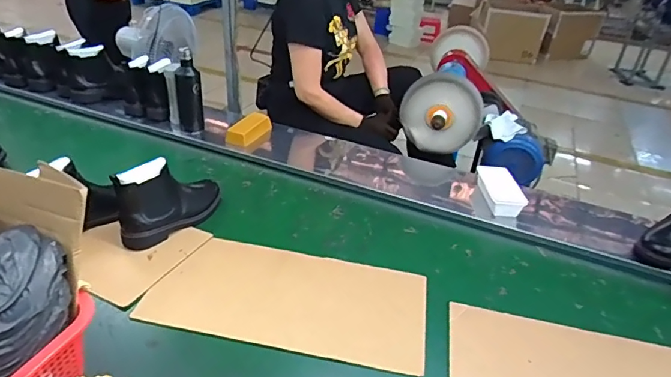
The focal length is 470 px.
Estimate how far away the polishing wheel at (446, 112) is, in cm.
148.8
